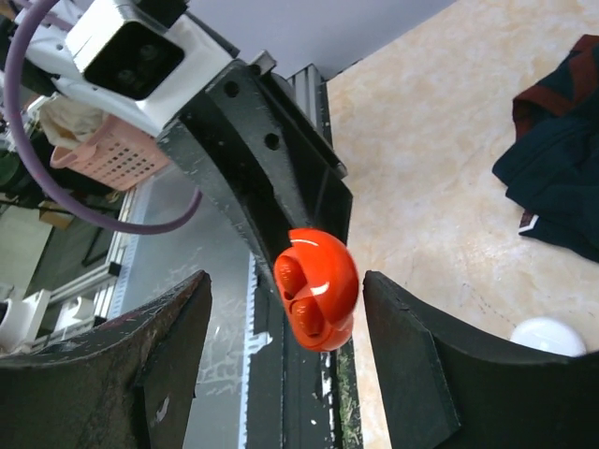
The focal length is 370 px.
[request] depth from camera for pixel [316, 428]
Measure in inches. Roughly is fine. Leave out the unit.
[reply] 15
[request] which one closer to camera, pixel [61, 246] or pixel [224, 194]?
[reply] pixel [224, 194]
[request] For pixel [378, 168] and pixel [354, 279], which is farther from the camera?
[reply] pixel [378, 168]
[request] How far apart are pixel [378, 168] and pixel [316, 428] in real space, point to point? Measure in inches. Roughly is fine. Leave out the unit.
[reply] 12
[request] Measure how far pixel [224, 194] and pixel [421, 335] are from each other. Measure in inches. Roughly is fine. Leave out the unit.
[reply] 5
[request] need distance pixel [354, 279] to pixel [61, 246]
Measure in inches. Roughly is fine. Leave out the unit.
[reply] 174
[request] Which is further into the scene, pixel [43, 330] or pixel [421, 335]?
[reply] pixel [43, 330]
